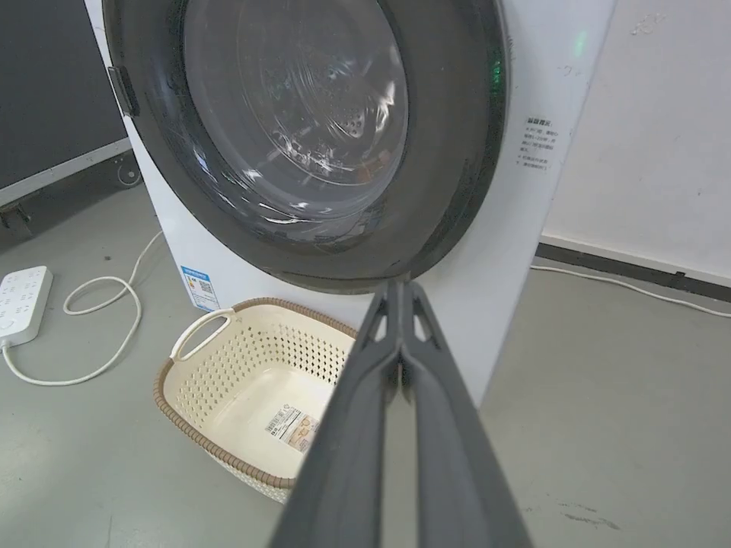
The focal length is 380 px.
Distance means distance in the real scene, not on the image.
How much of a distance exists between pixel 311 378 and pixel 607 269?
78.2 cm

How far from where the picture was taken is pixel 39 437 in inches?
24.57

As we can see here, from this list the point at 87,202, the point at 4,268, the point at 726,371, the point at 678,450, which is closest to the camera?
the point at 678,450

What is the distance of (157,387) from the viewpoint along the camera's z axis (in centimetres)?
51.4

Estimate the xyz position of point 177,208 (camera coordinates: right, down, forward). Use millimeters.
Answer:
(-311, -108, 638)

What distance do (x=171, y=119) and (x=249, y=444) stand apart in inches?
19.30

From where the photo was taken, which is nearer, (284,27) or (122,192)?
(284,27)

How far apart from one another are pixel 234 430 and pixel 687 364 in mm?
877

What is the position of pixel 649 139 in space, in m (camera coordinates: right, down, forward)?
(0.595, -0.282, 0.727)

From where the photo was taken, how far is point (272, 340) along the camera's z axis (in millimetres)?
687

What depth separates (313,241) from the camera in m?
0.495

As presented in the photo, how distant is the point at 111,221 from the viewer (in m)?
1.156

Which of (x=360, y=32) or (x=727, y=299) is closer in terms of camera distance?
(x=360, y=32)

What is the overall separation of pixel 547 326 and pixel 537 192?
527mm

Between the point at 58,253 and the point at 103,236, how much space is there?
116mm

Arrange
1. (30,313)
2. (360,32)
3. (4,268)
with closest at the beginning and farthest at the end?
(360,32), (30,313), (4,268)

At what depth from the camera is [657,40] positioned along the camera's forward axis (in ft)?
2.089

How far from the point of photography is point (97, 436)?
0.623 meters

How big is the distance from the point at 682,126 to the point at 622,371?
1.670ft

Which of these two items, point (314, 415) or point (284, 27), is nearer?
point (284, 27)

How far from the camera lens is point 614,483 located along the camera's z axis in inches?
21.28

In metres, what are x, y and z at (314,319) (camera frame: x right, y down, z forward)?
(-0.084, 0.075, 0.625)

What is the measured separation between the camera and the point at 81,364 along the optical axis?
73.9 centimetres
